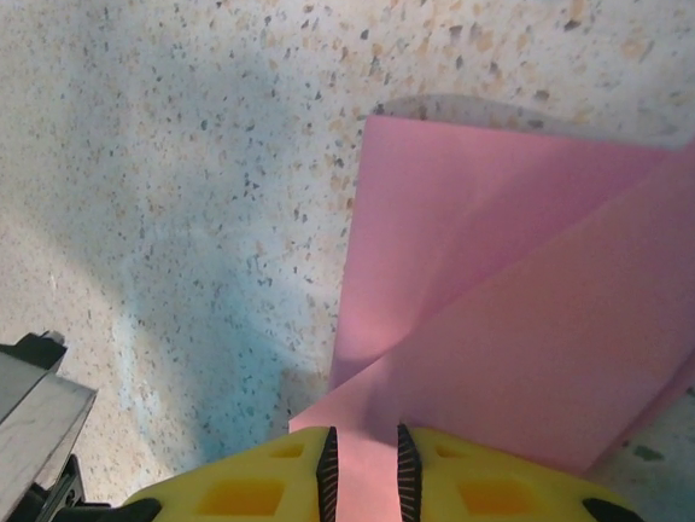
Input: How far into the scene is the pink paper @ <517, 342>, counting from the camera?
Output: Seen from the camera, the pink paper @ <517, 342> lies at a depth of 3.1 inches.
Input: Which is further off, the spot at pixel <144, 460> or the spot at pixel <427, 382>?
Output: Of the spot at pixel <144, 460> and the spot at pixel <427, 382>, the one farther from the camera is the spot at pixel <144, 460>.
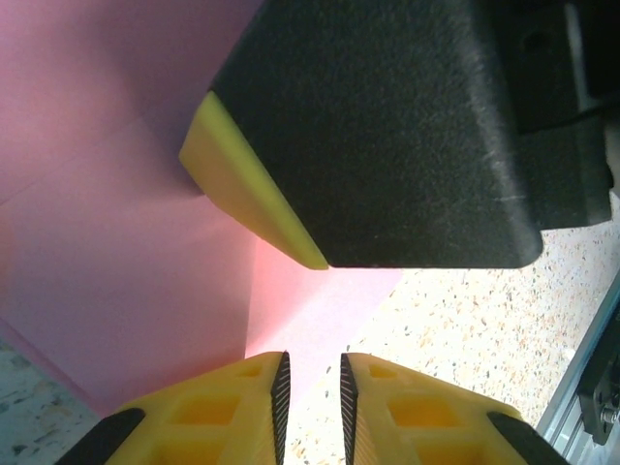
Input: How far into the scene is the paper @ <116, 252>, counting from the camera?
Output: Seen from the camera, the paper @ <116, 252> lies at a depth of 3.3 inches.
Input: Which is further off, the spot at pixel <146, 259> or the spot at pixel <256, 408>?
Output: Of the spot at pixel <146, 259> and the spot at pixel <256, 408>, the one farther from the camera is the spot at pixel <146, 259>.
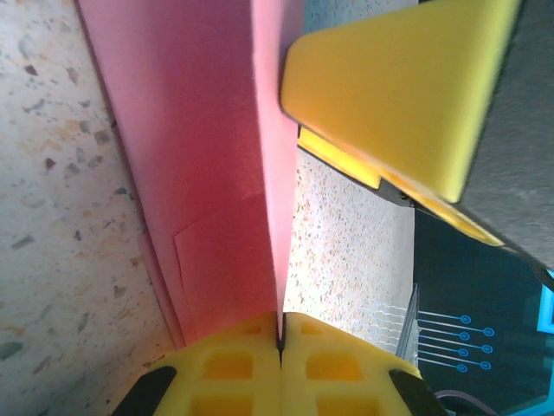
Input: How far into the scene is the paper @ <200, 173>, counting from the camera?
Output: Seen from the camera, the paper @ <200, 173> lies at a depth of 2.9 inches.
Input: Which is further off, the spot at pixel <241, 144> or the spot at pixel <289, 305>?
Output: Of the spot at pixel <241, 144> and the spot at pixel <289, 305>, the one farther from the camera is the spot at pixel <289, 305>.
